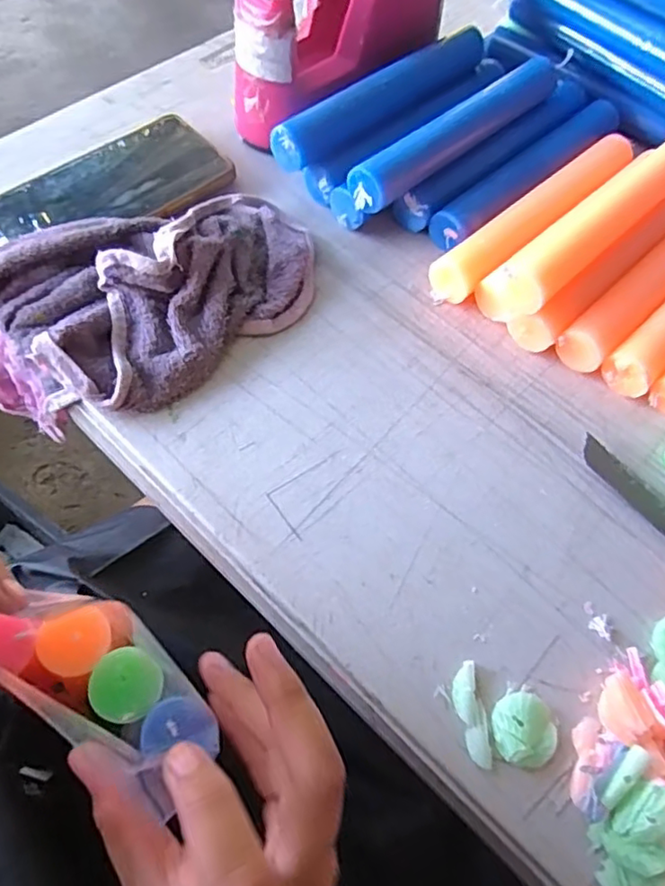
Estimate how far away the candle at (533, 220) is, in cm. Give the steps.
Edges: (431, 295), (632, 144)
Actual size ~ 17.2 cm
Apparent size = sqrt((632 - 431)**2 + (295 - 144)**2) = 251 px
Focal length ~ 610 px
Depth = focal length * actual size / apparent size = 610 * 17.2 / 251 = 41.8 cm
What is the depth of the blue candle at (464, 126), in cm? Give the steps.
Edges: (352, 198), (556, 72)
Actual size ~ 16.5 cm
Apparent size = sqrt((556 - 352)**2 + (198 - 72)**2) = 240 px
Depth = focal length * actual size / apparent size = 610 * 16.5 / 240 = 41.9 cm
